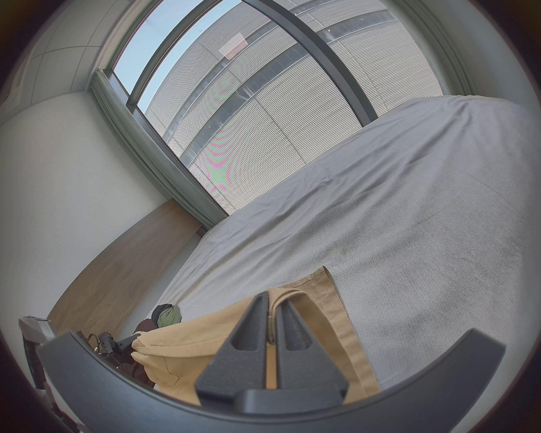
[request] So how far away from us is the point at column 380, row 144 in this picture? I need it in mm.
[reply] 392 mm
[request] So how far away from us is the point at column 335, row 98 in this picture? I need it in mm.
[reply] 782 mm
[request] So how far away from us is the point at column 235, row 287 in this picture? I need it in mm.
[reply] 335 mm
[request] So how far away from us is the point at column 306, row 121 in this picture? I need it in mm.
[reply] 897 mm
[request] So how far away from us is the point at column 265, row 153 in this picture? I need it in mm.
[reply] 1054 mm
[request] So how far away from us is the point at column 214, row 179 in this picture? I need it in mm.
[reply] 1208 mm
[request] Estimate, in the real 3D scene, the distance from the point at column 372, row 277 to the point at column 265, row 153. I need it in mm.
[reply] 1069 mm
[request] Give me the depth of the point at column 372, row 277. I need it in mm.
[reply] 151 mm
